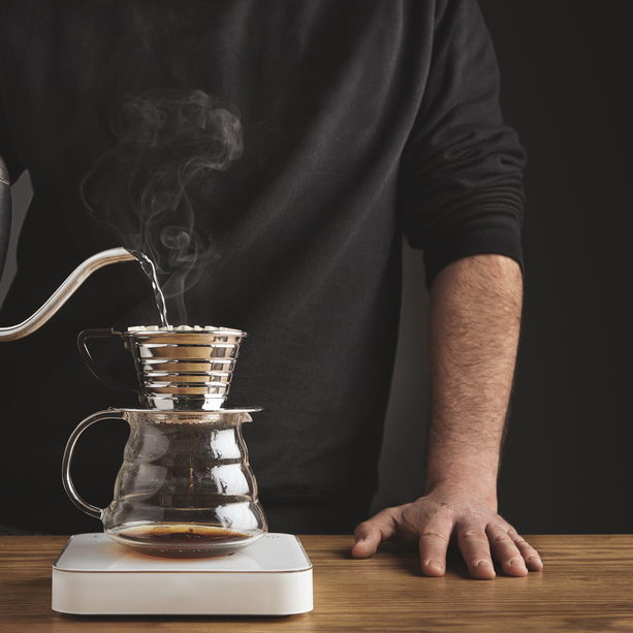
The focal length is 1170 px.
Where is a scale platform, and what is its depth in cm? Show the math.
Position in the image: (182, 580)
Endpoints: (54, 580), (310, 580)
Span in the image = 310 - 54 = 256 px
Real span: about 14.6 cm
Depth = focal length * real span / span in the image = 1170 * 14.6 / 256 = 66.7 cm
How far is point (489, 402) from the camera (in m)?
1.06
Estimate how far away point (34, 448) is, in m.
1.09
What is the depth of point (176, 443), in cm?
71.3
